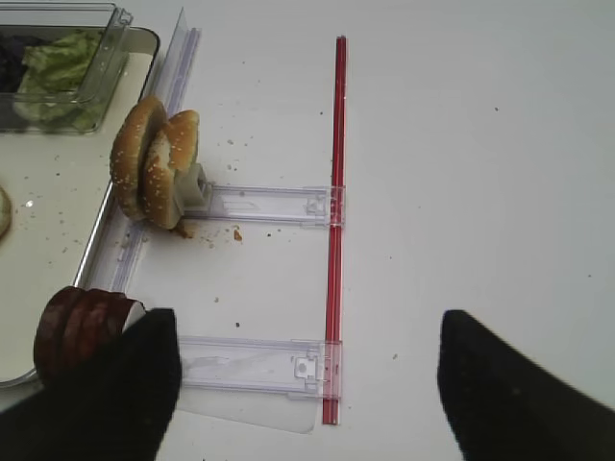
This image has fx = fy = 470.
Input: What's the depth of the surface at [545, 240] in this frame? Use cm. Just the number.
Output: 38.2
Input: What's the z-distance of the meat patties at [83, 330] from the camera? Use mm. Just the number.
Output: 272
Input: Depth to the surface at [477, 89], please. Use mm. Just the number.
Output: 479
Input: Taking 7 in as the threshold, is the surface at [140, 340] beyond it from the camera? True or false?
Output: False
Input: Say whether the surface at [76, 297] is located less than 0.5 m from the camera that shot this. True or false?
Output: True
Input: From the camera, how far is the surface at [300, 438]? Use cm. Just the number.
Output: 30.3
